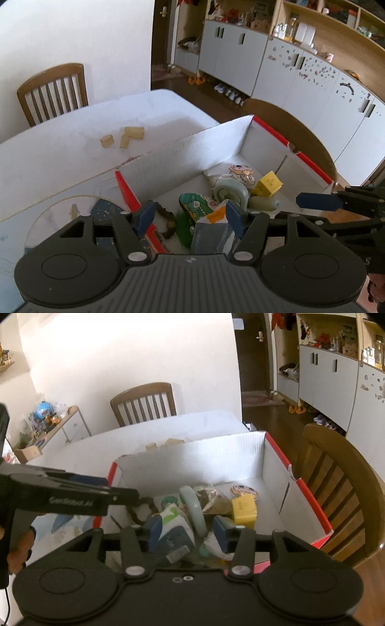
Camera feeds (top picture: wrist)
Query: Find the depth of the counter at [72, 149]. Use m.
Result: Maybe 0.368 meters.
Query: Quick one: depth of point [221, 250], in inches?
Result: That's 8.1 inches.
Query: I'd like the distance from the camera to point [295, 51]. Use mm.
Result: Close to 1315 millimeters.
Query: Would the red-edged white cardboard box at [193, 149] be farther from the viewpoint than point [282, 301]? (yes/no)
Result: yes
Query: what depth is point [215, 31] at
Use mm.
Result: About 1900 millimeters from the camera.
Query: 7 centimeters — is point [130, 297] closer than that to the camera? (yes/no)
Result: yes
